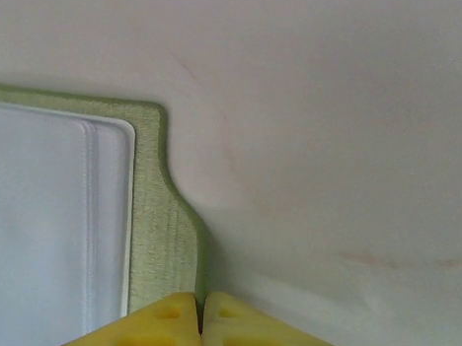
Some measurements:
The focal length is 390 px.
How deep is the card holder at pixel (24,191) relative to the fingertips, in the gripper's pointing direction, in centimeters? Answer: 4.0 centimeters more.
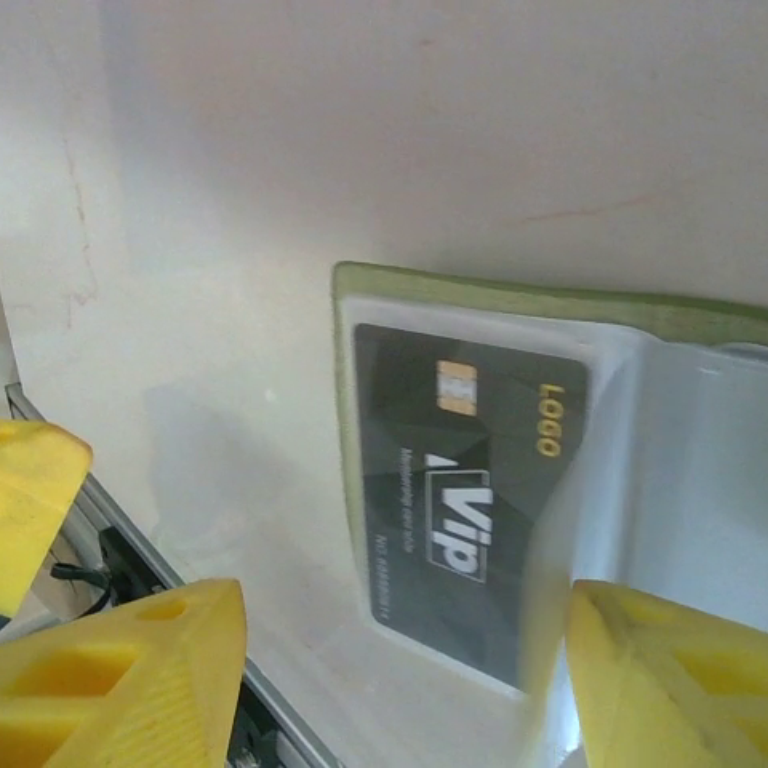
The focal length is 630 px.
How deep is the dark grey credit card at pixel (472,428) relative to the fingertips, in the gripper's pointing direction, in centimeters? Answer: 4.4 centimeters more.
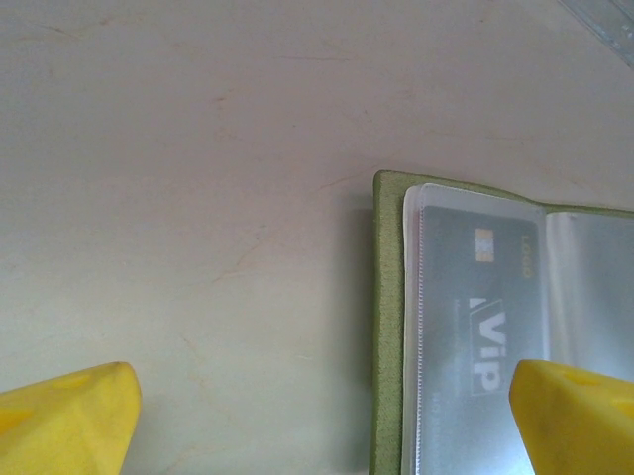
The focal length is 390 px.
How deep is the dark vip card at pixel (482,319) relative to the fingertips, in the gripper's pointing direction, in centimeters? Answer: 3.3 centimeters more.
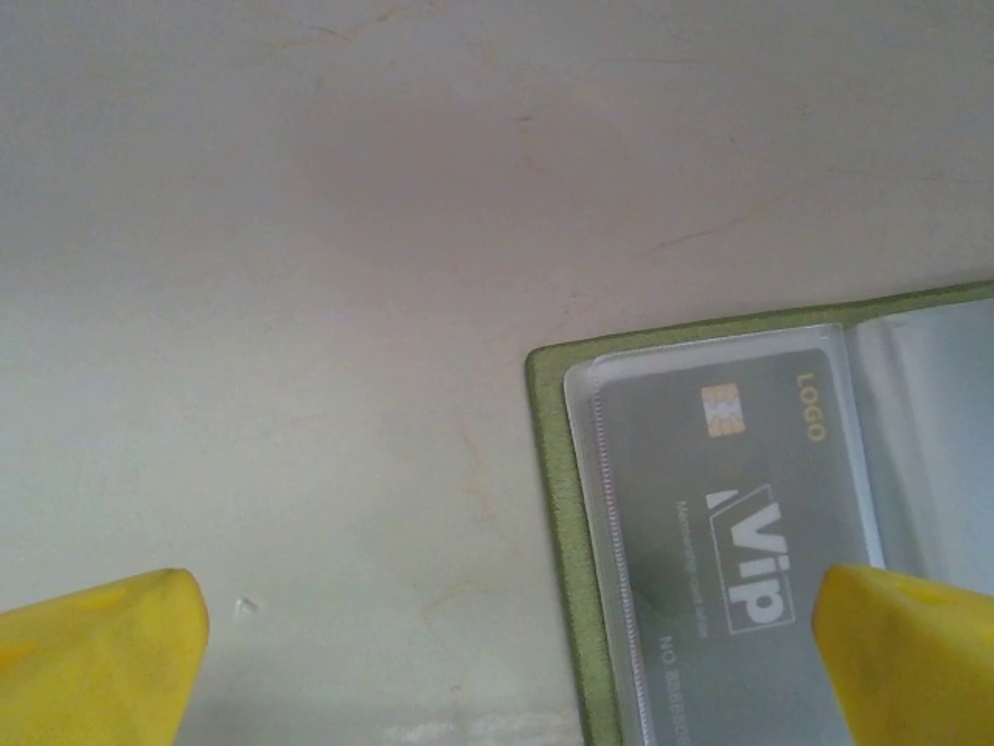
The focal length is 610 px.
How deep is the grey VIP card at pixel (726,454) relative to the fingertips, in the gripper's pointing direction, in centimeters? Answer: 4.6 centimeters more.
